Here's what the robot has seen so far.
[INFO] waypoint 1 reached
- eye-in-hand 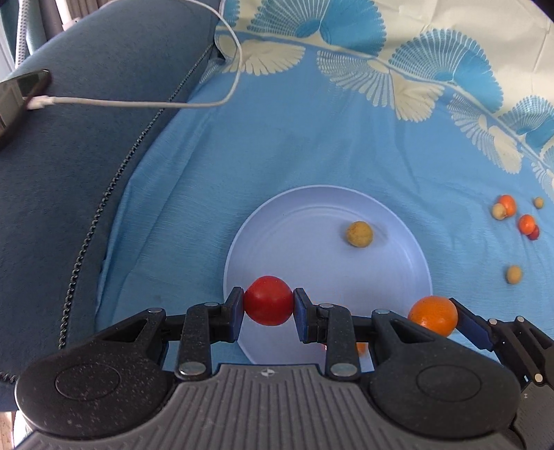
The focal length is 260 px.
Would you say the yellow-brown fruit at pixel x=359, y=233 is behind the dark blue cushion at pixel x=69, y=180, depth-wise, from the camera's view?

Yes.

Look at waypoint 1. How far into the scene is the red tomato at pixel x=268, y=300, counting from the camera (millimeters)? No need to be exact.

134

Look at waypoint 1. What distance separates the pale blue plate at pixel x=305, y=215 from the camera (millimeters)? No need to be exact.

250

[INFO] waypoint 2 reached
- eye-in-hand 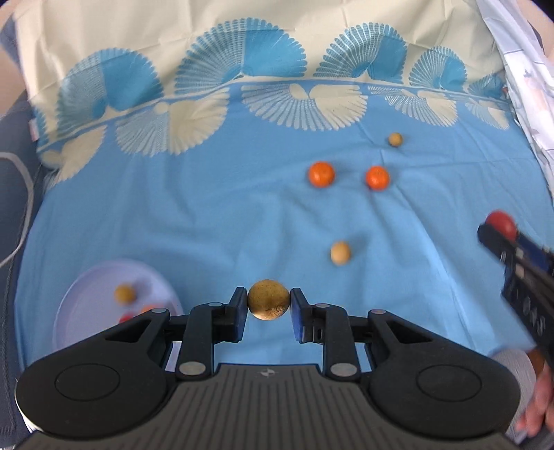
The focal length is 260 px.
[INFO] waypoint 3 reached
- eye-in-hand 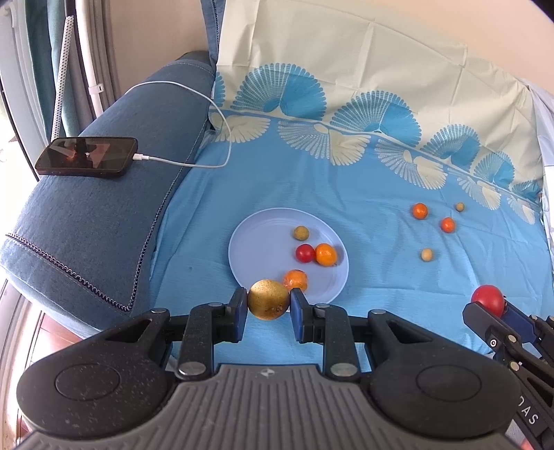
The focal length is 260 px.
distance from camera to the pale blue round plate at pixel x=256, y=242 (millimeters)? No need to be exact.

435

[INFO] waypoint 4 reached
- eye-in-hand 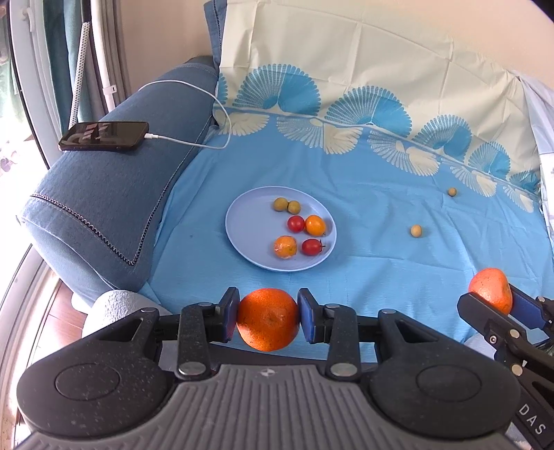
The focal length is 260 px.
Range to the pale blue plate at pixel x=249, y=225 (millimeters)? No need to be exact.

465

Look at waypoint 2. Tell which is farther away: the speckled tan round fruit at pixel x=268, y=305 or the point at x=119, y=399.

speckled tan round fruit at pixel x=268, y=305

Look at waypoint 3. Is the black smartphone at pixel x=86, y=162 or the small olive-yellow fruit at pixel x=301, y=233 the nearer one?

black smartphone

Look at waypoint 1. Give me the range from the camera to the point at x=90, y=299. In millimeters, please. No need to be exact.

190

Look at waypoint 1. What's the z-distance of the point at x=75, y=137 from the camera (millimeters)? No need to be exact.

152

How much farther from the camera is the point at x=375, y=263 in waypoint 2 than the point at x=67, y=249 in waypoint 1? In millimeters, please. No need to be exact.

148

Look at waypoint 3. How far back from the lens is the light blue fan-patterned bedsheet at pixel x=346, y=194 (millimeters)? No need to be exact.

557

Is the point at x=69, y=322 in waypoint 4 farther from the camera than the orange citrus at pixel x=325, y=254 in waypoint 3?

Yes.

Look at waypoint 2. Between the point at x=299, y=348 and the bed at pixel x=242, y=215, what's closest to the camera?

point at x=299, y=348

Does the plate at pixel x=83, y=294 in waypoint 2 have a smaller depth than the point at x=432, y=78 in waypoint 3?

Yes.

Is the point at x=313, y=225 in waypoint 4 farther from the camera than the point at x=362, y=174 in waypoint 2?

Yes.

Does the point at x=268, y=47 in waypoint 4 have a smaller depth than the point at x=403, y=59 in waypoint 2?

No.

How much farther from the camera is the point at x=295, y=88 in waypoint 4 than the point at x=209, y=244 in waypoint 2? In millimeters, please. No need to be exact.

361

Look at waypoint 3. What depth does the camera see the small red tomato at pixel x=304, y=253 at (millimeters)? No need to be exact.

418

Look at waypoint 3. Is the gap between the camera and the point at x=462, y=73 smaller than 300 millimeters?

No.

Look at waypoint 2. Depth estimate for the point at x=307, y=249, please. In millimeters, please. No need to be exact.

325

